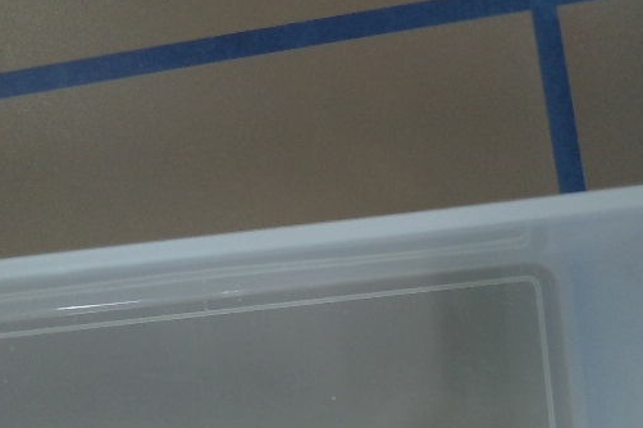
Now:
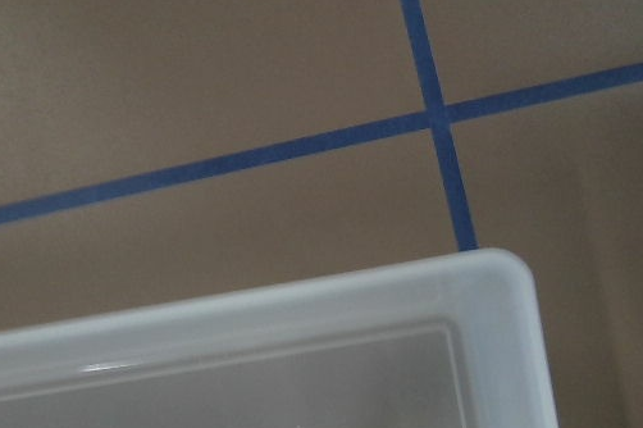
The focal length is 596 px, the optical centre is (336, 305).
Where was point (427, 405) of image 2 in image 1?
[501, 380]
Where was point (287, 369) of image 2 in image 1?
[321, 325]
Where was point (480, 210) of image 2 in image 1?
[589, 126]
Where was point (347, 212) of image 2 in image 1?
[410, 117]
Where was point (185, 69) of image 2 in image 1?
out of view
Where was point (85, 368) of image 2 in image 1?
[52, 309]
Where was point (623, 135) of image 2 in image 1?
out of view
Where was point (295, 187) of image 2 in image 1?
[341, 80]
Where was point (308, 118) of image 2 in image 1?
out of view
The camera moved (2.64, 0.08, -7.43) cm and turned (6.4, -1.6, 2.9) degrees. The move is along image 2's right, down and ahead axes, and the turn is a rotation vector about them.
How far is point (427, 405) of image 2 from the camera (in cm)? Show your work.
In image 1: (501, 380)
Lens distortion: small
With the camera's turn undone = (501, 380) rotated by (-6.4, 1.6, -2.9) degrees = (528, 441)
Parallax in x = 528 − 427 = 101 px
Pixels from centre = 528 − 336 = 192 px
Depth = (focal length × move right − pixels from centre × move ahead) ÷ parallax = (596 × 2.64 − 192 × (-7.43)) ÷ 101 = (1573.44 − (-1426.56)) ÷ 101 = 3000 ÷ 101 = 29.7 cm
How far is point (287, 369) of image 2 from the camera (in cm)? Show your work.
In image 1: (321, 325)
Lens distortion: small
With the camera's turn undone = (321, 325) rotated by (-6.4, 1.6, -2.9) degrees = (340, 392)
Parallax in x = 340 − 287 = 53 px
Pixels from centre = 340 − 336 = 4 px
Depth = (focal length × move right − pixels from centre × move ahead) ÷ parallax = (596 × 2.64 − 4 × (-7.43)) ÷ 53 = (1573.44 − (-29.72)) ÷ 53 = 1603.16 ÷ 53 = 30.2 cm
